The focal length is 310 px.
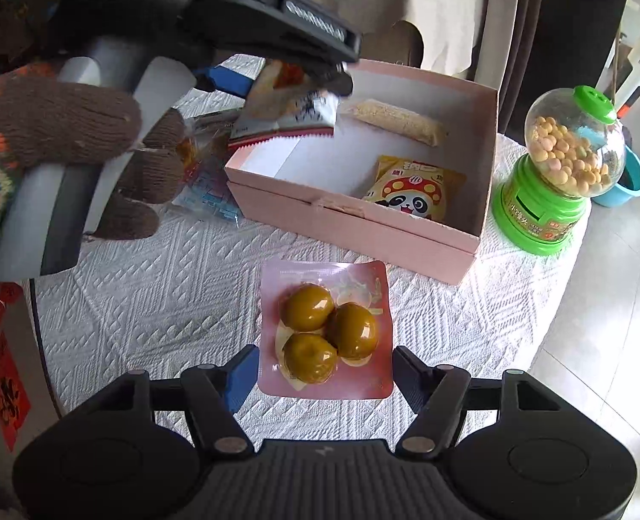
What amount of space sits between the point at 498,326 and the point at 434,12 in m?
0.606

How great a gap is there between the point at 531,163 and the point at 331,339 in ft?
0.698

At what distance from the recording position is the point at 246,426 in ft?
0.686

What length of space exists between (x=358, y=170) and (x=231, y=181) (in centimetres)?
12.6

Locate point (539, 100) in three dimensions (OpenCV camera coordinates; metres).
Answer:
(0.166, -0.125, 0.178)

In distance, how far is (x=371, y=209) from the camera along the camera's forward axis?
0.205 meters

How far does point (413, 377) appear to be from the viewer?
103 millimetres

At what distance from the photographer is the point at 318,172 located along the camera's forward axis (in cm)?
31.0

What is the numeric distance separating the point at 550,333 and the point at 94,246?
101.2 cm

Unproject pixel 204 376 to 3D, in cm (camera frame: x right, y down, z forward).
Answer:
(-3.4, 3.3, 8.4)

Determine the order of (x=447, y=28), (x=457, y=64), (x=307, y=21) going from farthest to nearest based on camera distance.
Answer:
(x=457, y=64) > (x=447, y=28) > (x=307, y=21)

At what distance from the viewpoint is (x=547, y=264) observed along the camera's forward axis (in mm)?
233

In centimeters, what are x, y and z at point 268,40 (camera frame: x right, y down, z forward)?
(-2.4, -10.3, 12.2)

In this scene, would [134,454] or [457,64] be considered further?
[457,64]

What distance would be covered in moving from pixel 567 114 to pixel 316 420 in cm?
28.5

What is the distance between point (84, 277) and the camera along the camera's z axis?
0.297m

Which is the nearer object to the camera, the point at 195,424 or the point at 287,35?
the point at 195,424

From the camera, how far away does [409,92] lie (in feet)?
1.000

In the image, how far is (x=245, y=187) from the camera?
245 millimetres

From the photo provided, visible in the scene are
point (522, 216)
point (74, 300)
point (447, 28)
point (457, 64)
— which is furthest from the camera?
point (457, 64)

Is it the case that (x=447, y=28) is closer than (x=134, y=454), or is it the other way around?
(x=134, y=454)

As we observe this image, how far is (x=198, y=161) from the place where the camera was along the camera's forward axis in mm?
323

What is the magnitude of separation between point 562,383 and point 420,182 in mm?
789
